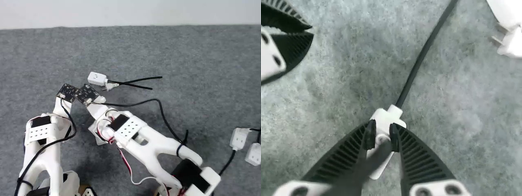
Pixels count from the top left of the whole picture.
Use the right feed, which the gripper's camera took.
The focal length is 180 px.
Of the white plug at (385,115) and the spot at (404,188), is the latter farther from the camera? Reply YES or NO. NO
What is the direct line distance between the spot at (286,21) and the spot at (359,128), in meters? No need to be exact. 0.08 m
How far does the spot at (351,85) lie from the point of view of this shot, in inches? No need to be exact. 6 in
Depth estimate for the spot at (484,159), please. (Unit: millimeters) 159 mm
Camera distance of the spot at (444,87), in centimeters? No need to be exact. 16 cm
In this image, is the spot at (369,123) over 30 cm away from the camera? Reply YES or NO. NO
